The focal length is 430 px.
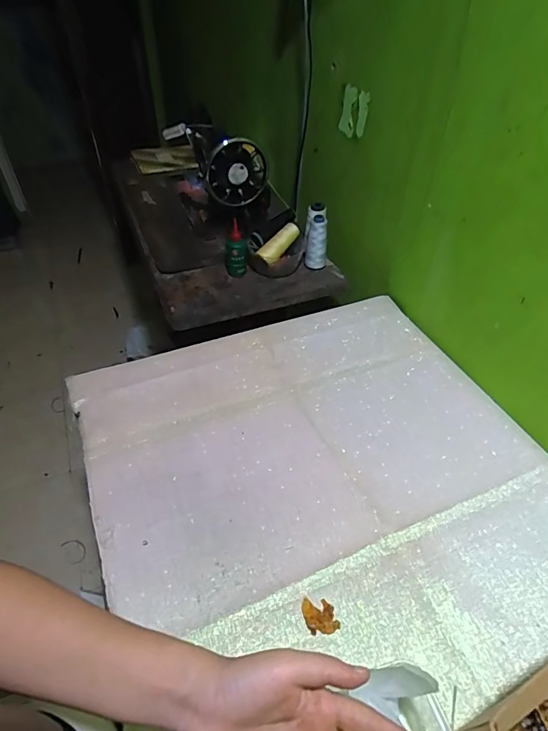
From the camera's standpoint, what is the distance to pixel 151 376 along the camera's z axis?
70.8 centimetres

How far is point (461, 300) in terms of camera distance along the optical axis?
69.0 cm

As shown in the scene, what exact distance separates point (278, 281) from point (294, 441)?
15.66 inches

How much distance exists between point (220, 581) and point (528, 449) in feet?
1.469

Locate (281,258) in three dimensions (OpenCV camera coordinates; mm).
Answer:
(16, -219, 889)

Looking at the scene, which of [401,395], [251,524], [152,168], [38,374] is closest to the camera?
[251,524]

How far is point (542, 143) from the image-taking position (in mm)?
504

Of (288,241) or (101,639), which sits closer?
(101,639)

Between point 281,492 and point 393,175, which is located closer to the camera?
point 281,492

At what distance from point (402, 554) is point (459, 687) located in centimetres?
13.1

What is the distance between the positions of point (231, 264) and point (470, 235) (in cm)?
45.3

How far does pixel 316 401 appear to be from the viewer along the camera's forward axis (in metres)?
0.683

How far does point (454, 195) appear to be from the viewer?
0.642 metres

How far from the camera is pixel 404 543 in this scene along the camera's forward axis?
0.522m

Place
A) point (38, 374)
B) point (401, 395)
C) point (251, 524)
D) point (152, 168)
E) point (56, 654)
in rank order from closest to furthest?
point (56, 654)
point (251, 524)
point (401, 395)
point (152, 168)
point (38, 374)

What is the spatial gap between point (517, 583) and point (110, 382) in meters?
0.620

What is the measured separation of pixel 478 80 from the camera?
54.7 centimetres

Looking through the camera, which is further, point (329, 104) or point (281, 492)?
point (329, 104)

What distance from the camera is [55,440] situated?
148.4 centimetres

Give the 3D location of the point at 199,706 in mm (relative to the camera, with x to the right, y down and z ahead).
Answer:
(-46, 212, 270)

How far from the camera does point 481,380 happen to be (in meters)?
0.704

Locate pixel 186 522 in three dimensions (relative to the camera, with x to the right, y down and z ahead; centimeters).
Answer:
(-11.0, 19.7, 54.4)

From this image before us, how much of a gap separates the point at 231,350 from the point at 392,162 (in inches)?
16.98
